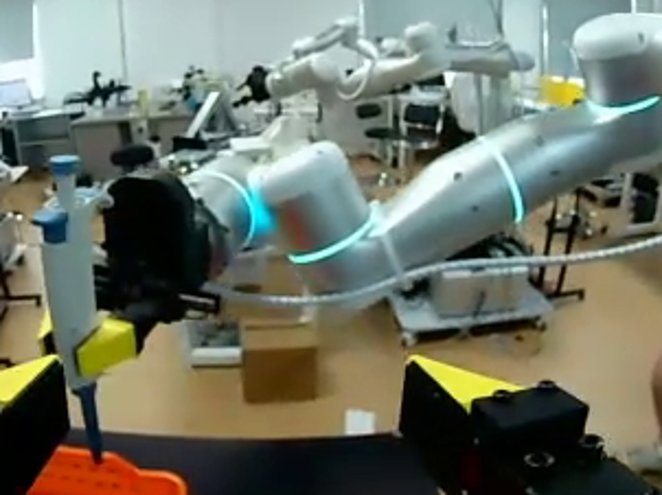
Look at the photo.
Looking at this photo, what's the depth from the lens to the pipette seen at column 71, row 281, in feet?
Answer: ~0.8 feet
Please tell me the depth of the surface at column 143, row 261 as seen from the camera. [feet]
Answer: ~1.1 feet
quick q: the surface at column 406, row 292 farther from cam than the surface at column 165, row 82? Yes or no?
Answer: no
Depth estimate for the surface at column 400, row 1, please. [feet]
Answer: ~15.1 feet
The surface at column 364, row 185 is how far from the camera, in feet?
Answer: ~13.9 feet
